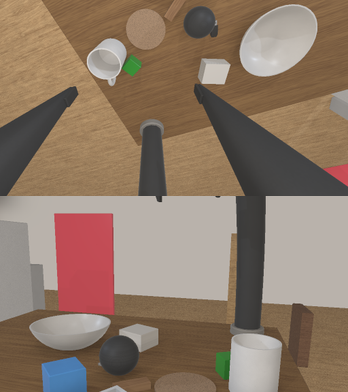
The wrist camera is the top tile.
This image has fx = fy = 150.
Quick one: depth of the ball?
approximately 312 mm
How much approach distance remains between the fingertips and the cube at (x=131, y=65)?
approximately 262 mm
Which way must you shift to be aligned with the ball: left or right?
right
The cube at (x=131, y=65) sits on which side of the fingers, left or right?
left
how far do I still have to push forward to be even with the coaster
approximately 296 mm
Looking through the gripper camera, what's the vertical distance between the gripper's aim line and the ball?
15 mm up
